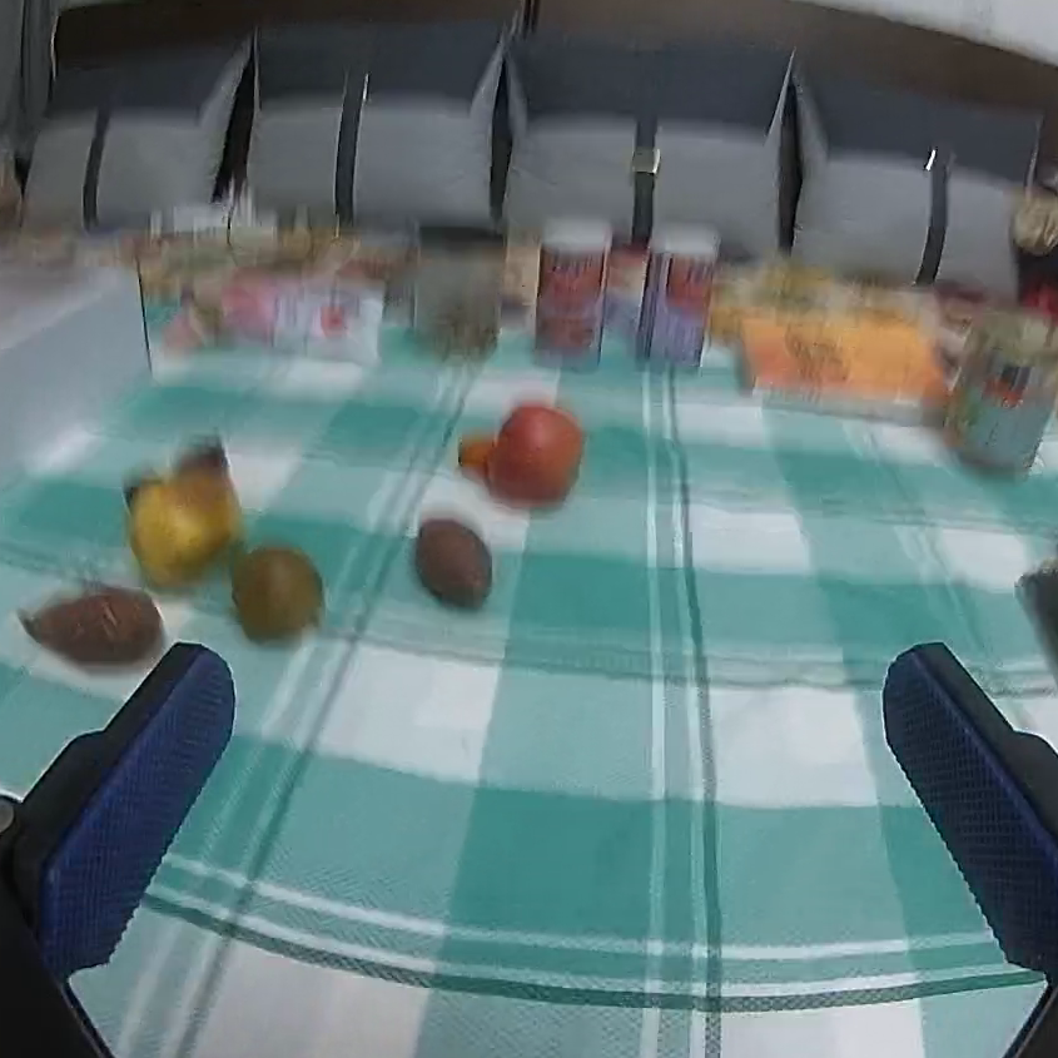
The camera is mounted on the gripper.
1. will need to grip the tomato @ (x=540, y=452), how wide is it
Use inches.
2.2 in
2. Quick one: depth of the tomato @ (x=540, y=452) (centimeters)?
47.9 cm
